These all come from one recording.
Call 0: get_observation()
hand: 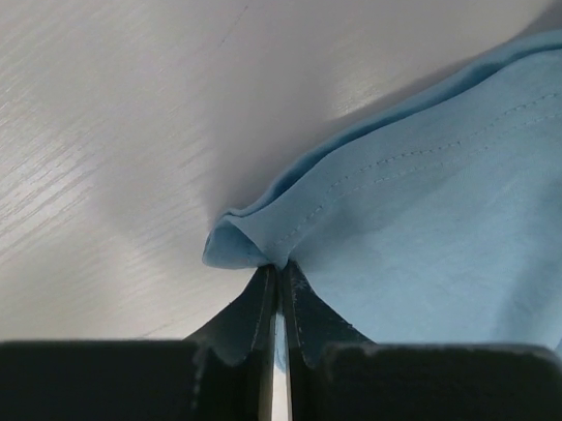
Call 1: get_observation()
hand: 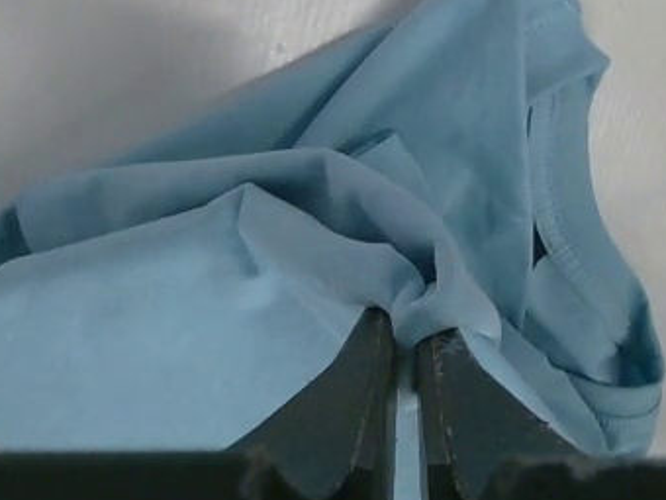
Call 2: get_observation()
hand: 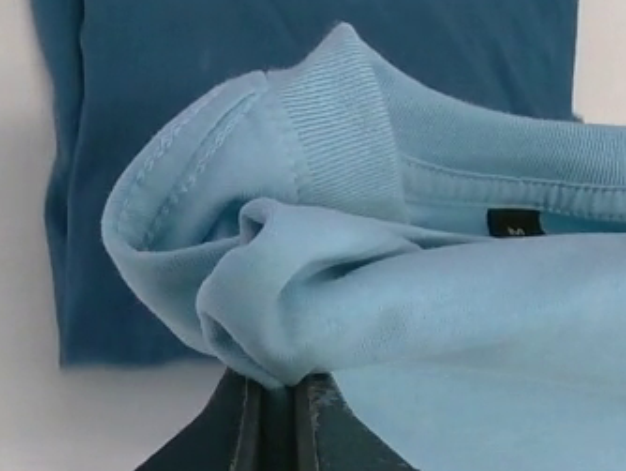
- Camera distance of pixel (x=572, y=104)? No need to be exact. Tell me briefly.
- Approximately 40 centimeters.
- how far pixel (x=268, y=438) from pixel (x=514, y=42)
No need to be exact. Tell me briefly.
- Just about 31 centimeters.
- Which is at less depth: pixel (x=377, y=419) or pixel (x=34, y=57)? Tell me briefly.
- Pixel (x=377, y=419) is nearer.
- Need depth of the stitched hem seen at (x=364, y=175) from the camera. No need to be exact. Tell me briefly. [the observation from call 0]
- It's 13 centimeters away.
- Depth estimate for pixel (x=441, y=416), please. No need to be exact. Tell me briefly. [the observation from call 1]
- 9 centimeters.
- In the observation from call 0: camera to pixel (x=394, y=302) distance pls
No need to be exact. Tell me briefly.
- Its depth is about 16 centimeters.
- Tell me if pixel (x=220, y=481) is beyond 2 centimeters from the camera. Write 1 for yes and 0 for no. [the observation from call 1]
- 1
